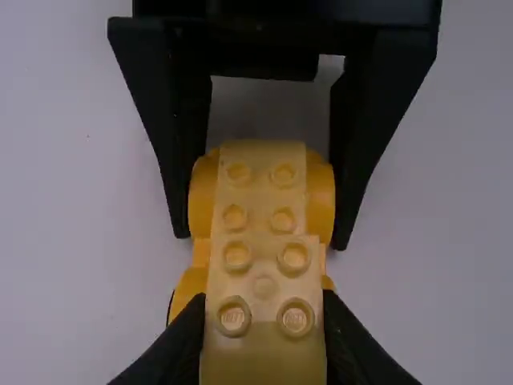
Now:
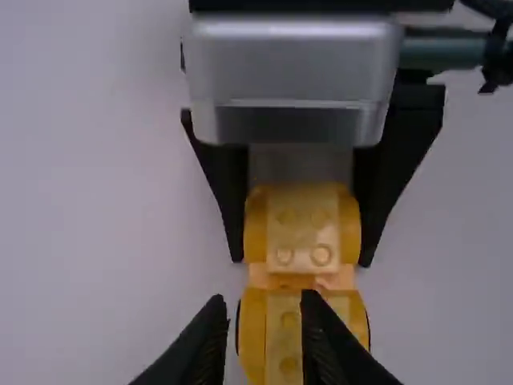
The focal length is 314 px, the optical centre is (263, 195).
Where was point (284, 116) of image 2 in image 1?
moved
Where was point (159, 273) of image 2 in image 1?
[98, 279]
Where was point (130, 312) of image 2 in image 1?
[54, 331]
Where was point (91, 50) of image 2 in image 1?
[40, 24]
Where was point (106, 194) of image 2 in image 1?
[40, 183]
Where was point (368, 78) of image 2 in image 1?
moved
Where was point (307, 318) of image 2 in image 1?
on the gripper
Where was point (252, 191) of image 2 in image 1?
moved
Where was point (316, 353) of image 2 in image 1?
on the gripper
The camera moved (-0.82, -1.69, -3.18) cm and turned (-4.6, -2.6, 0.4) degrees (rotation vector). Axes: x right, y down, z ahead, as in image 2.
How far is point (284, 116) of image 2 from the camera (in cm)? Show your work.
Same point in image 1: it moved, so can't triangulate
Depth ≈ 8.9 cm
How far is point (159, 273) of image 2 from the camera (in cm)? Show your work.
Same point in image 1: (98, 279)
Lens distortion: small
With the camera's turn undone = (98, 279) rotated by (4.6, 2.6, -0.4) degrees = (119, 252)
Shift in x = 119 − 159 = -40 px
Pixels from centre = 119 − 263 = -144 px
Depth = (focal length × move right − pixels from centre × move ahead) / shift = (314 × (-0.82) − (-144) × (-3.18)) / (-40) = (-257.48 − 457.92) / (-40) = -715.4 / (-40) = 17.9 cm
